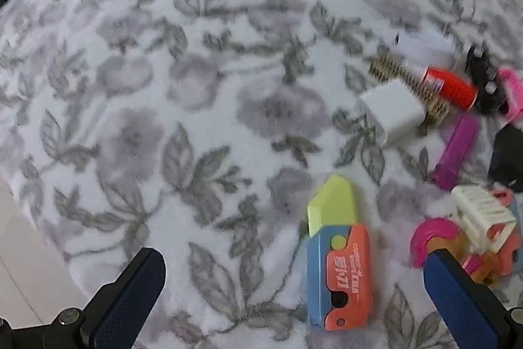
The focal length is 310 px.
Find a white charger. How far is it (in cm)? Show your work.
Pixel: (389, 105)
Edges: (380, 85), (406, 134)
Apparent size = sqrt((406 - 380)^2 + (134 - 85)^2) = 55 px
Physical size: about 4.3 cm
Depth = focal length * physical size / apparent size = 310 * 4.3 / 55 = 24.2 cm
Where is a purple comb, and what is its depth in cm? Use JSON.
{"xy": [444, 174], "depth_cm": 22.3}
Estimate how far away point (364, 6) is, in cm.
30.0
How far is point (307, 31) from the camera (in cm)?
27.8
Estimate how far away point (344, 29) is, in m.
0.282
